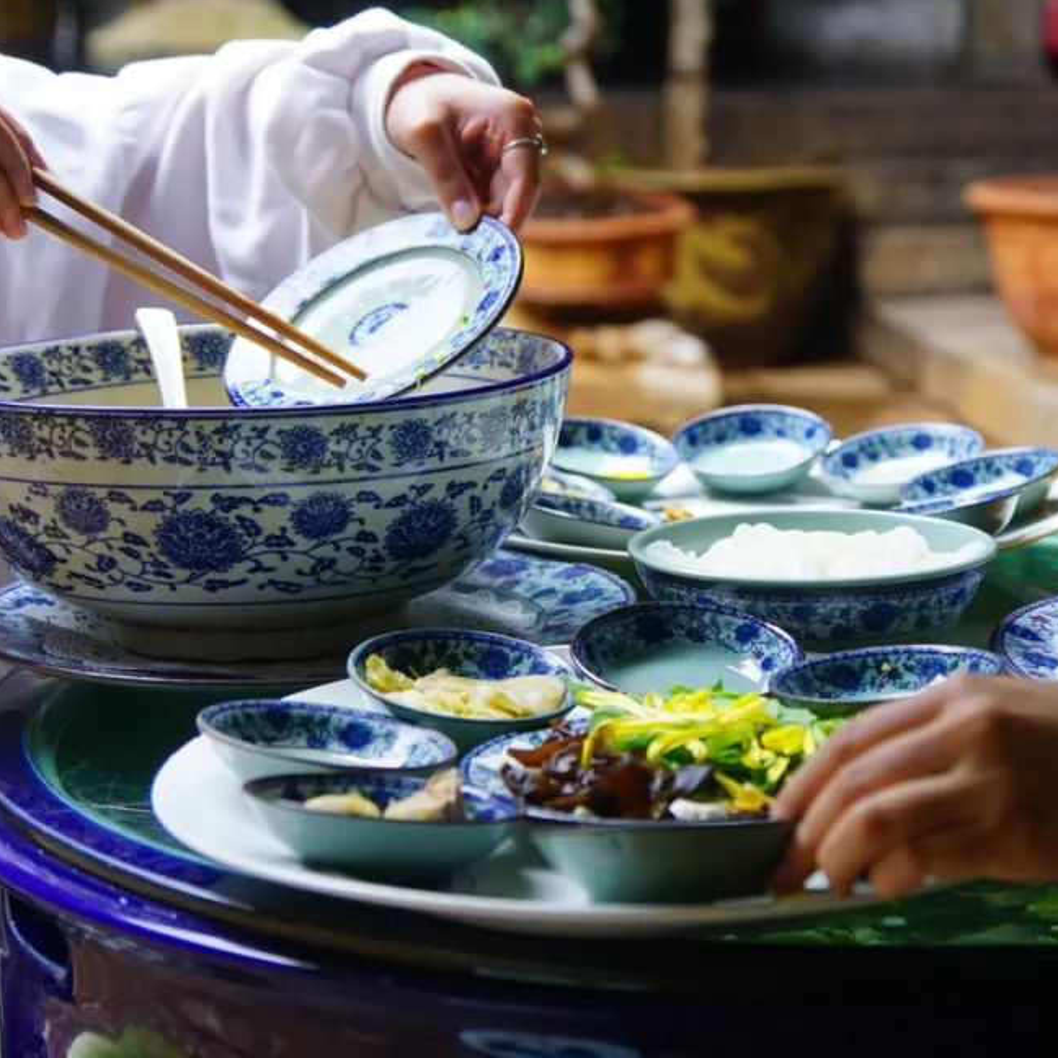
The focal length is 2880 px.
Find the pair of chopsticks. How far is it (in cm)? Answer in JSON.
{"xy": [191, 275], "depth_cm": 130.3}
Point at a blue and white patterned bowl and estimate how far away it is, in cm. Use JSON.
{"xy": [823, 596], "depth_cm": 126.1}
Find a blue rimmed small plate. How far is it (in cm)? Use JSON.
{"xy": [384, 309], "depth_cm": 141.3}
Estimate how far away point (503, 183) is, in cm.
147.6
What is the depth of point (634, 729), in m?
1.111
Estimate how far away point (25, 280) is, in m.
1.593
